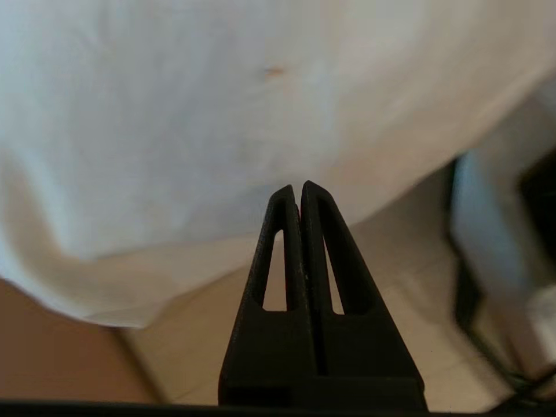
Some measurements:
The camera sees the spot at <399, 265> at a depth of 74.8cm.
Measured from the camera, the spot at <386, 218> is 73.2cm away.
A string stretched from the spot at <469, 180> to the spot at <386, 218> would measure 27.5cm.
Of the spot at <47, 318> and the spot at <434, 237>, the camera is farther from the spot at <47, 318>.
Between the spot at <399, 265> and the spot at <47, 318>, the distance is 79.0cm.
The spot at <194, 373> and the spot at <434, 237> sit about 68.5cm from each other.
